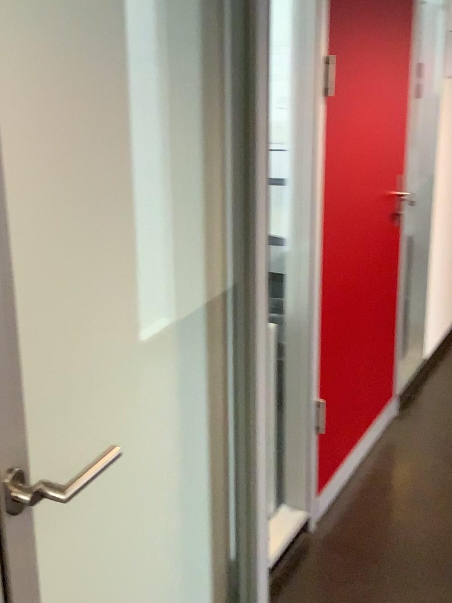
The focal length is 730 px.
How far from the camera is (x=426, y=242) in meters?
3.77

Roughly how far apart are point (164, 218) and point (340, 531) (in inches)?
60.9

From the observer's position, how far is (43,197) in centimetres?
122

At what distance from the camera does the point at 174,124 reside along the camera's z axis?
1.56 metres

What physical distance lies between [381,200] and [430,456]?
1.08m

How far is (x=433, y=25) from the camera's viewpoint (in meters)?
3.41

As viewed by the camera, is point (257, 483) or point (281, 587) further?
point (281, 587)

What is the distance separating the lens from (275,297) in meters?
2.12

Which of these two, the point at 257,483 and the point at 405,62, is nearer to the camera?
the point at 257,483

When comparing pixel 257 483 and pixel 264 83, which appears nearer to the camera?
pixel 264 83

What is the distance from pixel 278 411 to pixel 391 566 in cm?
67

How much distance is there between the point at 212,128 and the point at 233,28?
0.76 ft

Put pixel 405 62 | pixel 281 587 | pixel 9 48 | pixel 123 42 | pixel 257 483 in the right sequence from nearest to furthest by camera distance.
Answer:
1. pixel 9 48
2. pixel 123 42
3. pixel 257 483
4. pixel 281 587
5. pixel 405 62

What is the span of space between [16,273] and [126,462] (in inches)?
23.1

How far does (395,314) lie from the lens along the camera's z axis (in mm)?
3510

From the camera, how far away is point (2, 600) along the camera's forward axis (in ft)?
3.52

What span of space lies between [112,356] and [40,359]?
0.23m

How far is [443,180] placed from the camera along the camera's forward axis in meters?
3.97

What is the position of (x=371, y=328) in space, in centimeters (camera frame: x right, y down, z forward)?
(61, 11, 314)

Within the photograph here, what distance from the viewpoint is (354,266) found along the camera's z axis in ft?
9.31

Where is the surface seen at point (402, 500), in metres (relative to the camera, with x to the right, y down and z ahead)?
(0.65, 0.74, 2.83)

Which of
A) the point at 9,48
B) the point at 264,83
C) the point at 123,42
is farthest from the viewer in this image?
the point at 264,83

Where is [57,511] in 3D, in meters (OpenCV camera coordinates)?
(-0.31, 0.38, 1.36)
